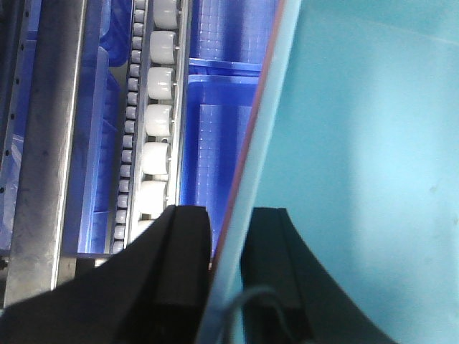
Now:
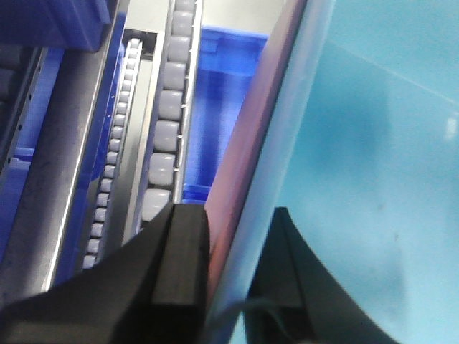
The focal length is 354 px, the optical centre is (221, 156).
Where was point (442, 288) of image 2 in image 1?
[392, 68]
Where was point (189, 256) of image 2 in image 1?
on the gripper
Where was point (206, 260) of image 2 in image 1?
on the gripper
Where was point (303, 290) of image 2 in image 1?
on the gripper
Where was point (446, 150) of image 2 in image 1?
out of view
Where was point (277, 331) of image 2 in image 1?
on the gripper
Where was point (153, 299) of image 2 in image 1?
on the gripper
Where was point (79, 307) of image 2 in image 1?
on the gripper
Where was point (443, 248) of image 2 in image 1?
[399, 32]
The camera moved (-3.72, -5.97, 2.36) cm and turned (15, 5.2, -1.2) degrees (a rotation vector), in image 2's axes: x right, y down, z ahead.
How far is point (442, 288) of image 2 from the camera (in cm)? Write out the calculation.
In image 1: (392, 68)
Lens distortion: small
Without the rotation = (392, 68) rotated by (-15, -5.2, 1.2) degrees = (351, 167)
Parallax in y = 167 - 288 = -121 px
Pixels from centre = 167 - 156 = 11 px
Depth = (focal length * move down - pixels from centre * move ahead) / parallax = (354 * (-5.97) - 11 * 2.36) / (-121) = (-2113.38 - 25.96) / (-121) = -2139.34 / (-121) = 17.7 cm
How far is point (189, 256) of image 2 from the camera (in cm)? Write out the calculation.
In image 1: it moves with the camera, so can't triangulate
Depth by eye: about 8.7 cm
